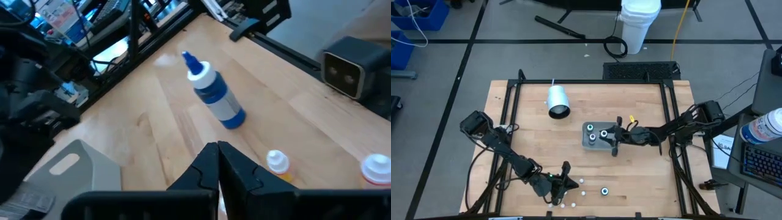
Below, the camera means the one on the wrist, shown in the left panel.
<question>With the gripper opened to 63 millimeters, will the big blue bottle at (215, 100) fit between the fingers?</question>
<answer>yes</answer>
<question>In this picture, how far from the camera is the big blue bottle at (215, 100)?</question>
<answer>I'd say 215 millimeters.</answer>
